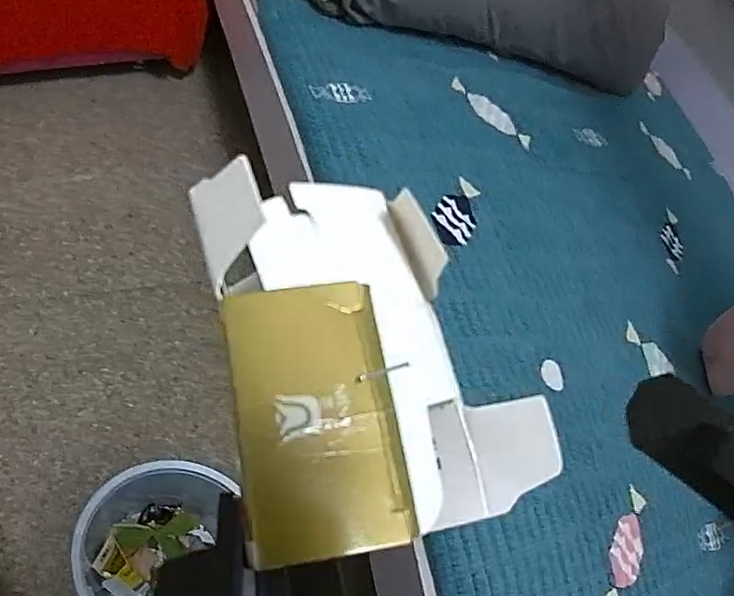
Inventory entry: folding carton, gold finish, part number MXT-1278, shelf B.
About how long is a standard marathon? A standard marathon is about 42.2 kilometres long.
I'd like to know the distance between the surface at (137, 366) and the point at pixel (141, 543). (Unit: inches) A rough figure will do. 13 inches
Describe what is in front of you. An opened-out gold and white carton is in front of me, near the edge of a bed with a teal cover patterned with wrapped candies. A bin with rubbish in it stands on the speckled floor at the lower left, and something red is at the upper left. A grey cushion or similar soft item lies at the top of the bed.
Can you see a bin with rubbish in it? Yes, on the floor.
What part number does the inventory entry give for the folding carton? MXT-1278
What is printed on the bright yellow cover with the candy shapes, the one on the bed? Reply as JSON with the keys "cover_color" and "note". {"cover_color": "teal", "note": "The cover with the candy shapes is teal, not bright yellow."}
